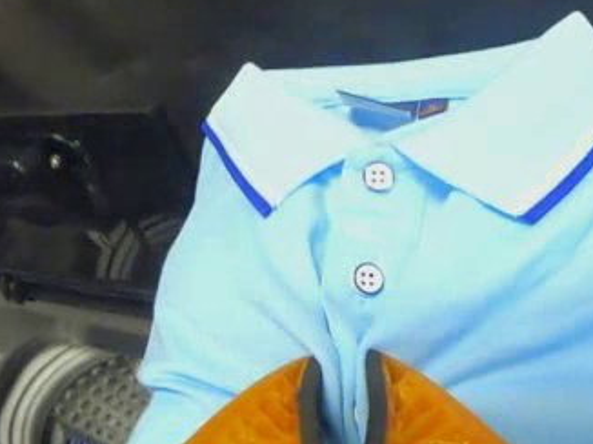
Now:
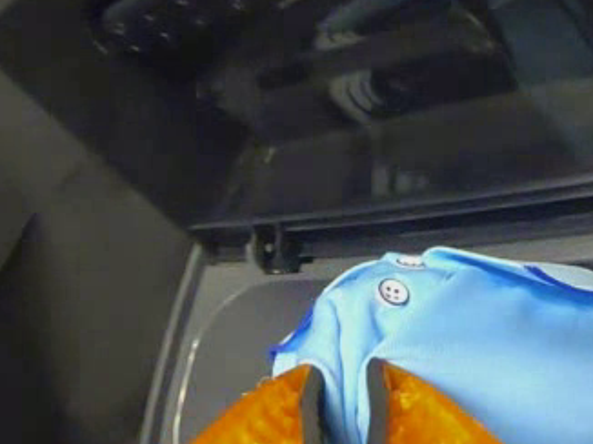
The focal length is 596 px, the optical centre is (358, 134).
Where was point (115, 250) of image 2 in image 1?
out of view
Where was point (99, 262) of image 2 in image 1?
out of view
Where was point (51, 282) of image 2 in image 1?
out of view
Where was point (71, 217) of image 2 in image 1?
out of view
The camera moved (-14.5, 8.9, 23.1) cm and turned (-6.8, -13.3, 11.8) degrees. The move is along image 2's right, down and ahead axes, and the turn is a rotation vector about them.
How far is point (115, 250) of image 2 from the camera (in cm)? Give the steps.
Match in image 1: out of view, so can't triangulate
Estimated depth ≈ 70.4 cm
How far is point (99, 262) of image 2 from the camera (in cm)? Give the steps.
Match in image 1: out of view, so can't triangulate
Estimated depth ≈ 68.6 cm
